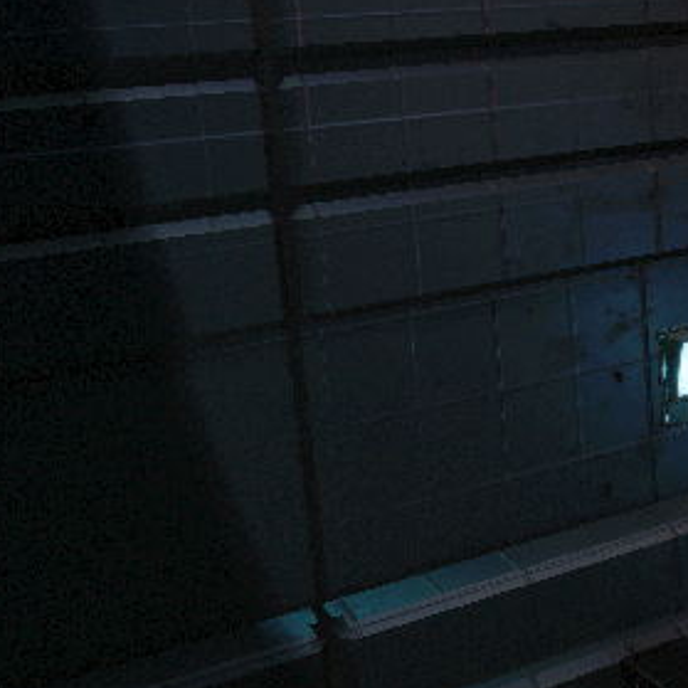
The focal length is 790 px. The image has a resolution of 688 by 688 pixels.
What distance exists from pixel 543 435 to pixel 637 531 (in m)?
1.30

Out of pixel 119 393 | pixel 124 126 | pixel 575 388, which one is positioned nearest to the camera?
pixel 124 126

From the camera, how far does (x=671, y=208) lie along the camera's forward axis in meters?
6.73

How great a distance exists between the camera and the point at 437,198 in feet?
19.3

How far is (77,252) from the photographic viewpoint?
492cm

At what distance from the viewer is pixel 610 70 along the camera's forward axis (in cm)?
624

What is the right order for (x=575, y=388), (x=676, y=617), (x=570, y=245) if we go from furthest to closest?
(x=676, y=617), (x=575, y=388), (x=570, y=245)

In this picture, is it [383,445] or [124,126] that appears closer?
[124,126]

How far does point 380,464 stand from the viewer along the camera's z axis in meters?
6.34

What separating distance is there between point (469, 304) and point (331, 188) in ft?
5.13

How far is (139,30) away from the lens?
4786 mm

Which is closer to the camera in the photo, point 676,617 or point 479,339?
point 479,339

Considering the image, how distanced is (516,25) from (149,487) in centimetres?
434

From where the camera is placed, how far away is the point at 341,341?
236 inches

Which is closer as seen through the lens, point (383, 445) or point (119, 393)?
point (119, 393)

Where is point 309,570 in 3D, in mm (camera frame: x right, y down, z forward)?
(-283, 1679, 6266)

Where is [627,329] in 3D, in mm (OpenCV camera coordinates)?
(2423, -175, 7048)

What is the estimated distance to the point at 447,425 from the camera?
6.51 m

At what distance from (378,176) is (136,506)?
2902 millimetres

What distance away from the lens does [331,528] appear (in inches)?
247

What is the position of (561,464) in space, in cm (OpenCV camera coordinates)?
(181, 97, 702)

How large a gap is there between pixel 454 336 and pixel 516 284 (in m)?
0.64

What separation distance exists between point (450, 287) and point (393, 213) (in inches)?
29.2
